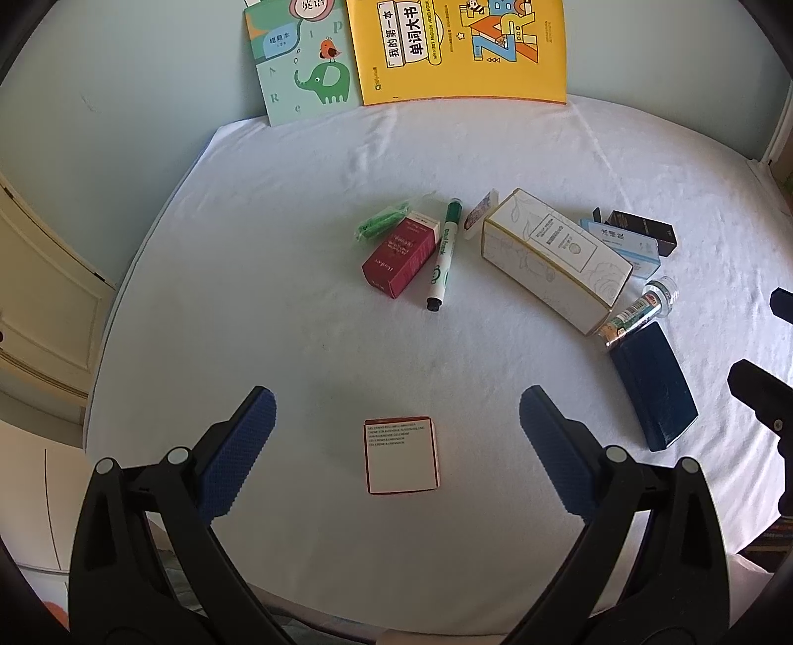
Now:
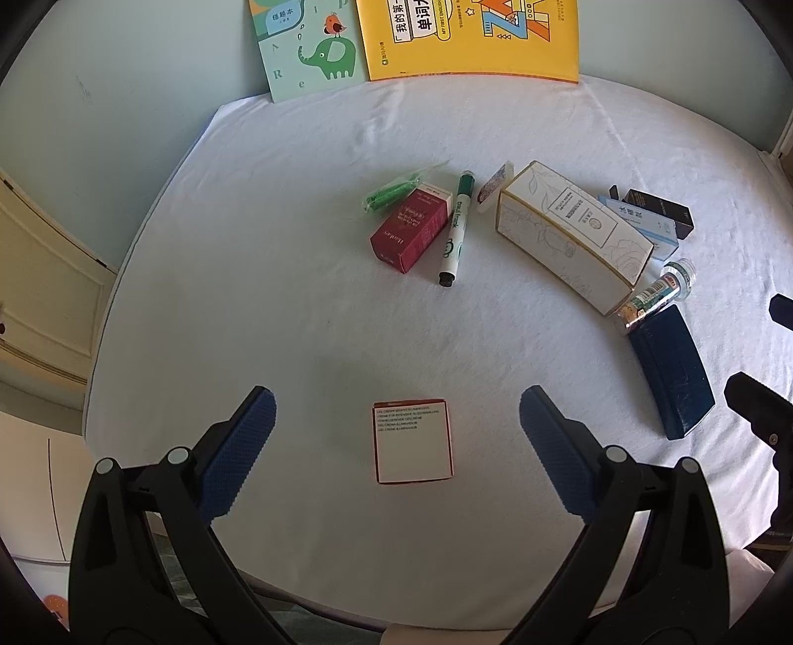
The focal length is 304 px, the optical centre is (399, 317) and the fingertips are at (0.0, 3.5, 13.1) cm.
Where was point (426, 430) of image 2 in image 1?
[413, 445]
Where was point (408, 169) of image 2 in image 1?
[399, 197]
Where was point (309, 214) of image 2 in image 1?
[304, 241]
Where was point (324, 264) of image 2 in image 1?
[319, 289]
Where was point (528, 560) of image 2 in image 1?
[517, 568]
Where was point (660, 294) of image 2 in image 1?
[640, 313]
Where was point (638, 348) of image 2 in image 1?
[618, 365]
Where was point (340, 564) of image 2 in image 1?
[334, 571]
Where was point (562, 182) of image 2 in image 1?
[544, 209]
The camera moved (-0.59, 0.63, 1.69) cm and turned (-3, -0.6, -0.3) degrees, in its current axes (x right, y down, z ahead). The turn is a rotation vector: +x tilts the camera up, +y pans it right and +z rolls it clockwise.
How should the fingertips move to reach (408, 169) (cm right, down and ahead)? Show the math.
In image 1: (399, 197)
Lens distortion: small
Without the rotation = (399, 197) rotated by (3, 0.6, 0.3) degrees = (403, 178)
Parallax in y = 178 - 169 = 9 px, too small to triangulate
Depth by eye ≈ 29.1 cm
Right of the camera ≈ 0.9 cm
Down from the camera ≈ -15.4 cm
From the fingertips = (right, down, depth) - fingertips = (0.9, -15.4, 29.1) - (0.0, 3.5, 13.1) = (0.9, -18.9, 16.0) cm
Would the fingertips close on that exact spot? no
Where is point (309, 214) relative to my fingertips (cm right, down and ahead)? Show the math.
In image 1: (304, 241)
Lens distortion: too large to triangulate
Depth by eye ≈ 29.6 cm
Right of the camera ≈ -9.5 cm
Down from the camera ≈ -10.8 cm
From the fingertips = (right, down, depth) - fingertips = (-9.5, -10.8, 29.6) - (0.0, 3.5, 13.1) = (-9.5, -14.3, 16.5) cm
Would the fingertips close on that exact spot? no
